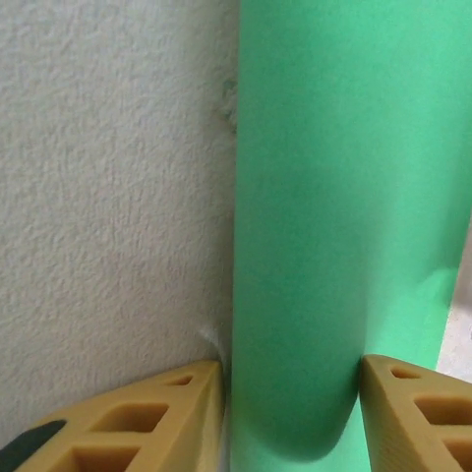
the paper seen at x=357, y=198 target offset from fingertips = Right by 1.2 cm; up by 4.8 cm; back by 0.5 cm
